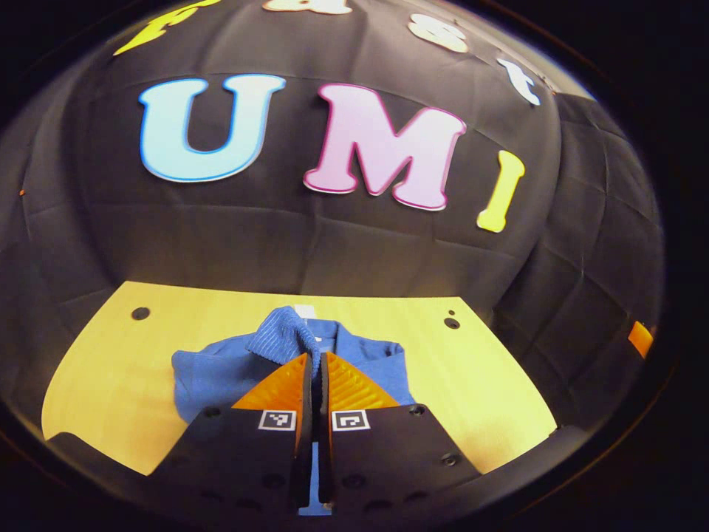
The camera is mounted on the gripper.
I'm trying to tell which is farther from the camera, point (484,372) or point (467,309).
point (467,309)
I'm trying to tell which is farther from the camera, point (360,261) or point (377,135).
point (360,261)
I'm trying to tell which is farther from the camera, point (312,357) or point (352,184).
point (352,184)
How much distance separates the camera from point (144,281)? No need to be exact. Don't use digits.
fifty centimetres
If you measured straight from point (484,372) to point (312,357) with a ruler, what would you get? No need to be exact. Don't use digits.
fifty-three centimetres
